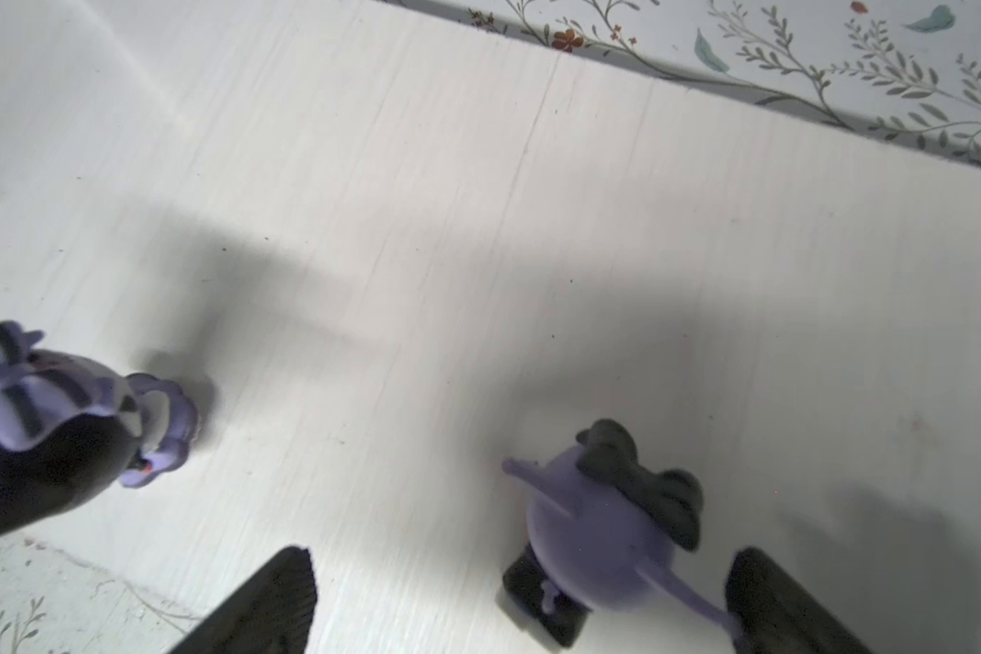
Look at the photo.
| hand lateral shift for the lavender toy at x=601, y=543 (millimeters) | 18 right |
